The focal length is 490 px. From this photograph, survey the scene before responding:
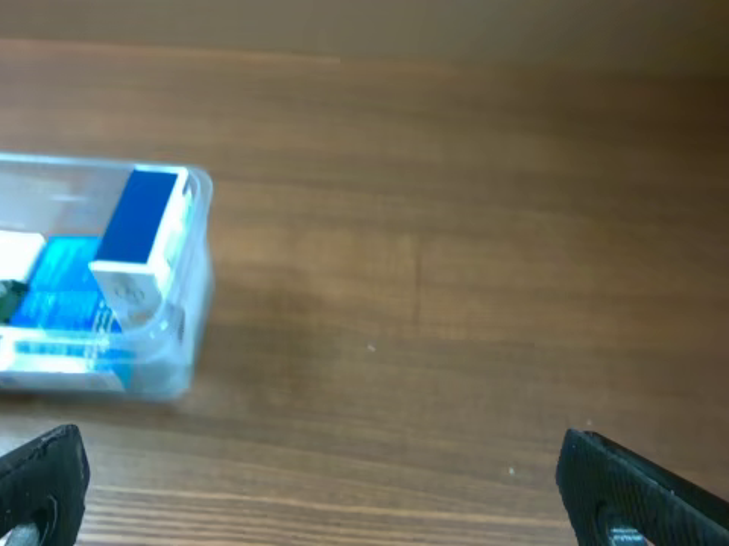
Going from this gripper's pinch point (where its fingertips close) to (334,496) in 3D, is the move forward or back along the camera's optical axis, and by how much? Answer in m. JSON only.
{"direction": "forward", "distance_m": 0.200}

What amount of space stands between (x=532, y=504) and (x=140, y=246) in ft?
0.90

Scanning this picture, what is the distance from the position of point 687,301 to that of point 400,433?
0.879ft

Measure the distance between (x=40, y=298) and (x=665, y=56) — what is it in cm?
68.9

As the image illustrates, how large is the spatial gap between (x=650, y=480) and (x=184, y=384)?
0.999 feet

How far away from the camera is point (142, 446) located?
0.985 ft

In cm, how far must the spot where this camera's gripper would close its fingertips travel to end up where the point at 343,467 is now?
22.8

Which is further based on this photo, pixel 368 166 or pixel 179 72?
pixel 179 72

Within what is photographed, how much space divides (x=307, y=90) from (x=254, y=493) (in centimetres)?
42.8

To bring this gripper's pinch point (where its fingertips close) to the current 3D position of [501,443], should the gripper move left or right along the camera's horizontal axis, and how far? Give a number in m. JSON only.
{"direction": "right", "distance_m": 0.094}

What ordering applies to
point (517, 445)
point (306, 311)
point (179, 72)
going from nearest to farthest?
point (517, 445)
point (306, 311)
point (179, 72)

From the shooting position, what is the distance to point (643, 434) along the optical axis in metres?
0.34

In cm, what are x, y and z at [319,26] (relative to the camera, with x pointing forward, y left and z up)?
(56.7, 5.3, 28.7)

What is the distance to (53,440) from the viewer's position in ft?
0.26

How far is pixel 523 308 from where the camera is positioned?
39.3 cm

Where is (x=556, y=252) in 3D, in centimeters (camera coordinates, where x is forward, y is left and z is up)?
(43.3, -16.4, 1.8)

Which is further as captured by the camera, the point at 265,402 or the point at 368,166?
the point at 368,166

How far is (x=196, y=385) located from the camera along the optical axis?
32.8 cm

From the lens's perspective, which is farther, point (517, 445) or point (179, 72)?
point (179, 72)

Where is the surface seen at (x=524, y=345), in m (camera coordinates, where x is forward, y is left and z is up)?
(0.373, -0.118, -0.053)

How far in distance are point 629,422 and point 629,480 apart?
307 millimetres

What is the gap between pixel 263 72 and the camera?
0.57 metres

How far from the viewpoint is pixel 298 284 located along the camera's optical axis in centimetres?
38.8

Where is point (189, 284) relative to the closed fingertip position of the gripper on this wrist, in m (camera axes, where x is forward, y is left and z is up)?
(0.201, 0.102, 0.028)

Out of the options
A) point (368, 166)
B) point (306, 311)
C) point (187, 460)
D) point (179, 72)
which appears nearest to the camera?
point (187, 460)

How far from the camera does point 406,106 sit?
549 millimetres

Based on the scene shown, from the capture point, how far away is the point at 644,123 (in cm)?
56.6
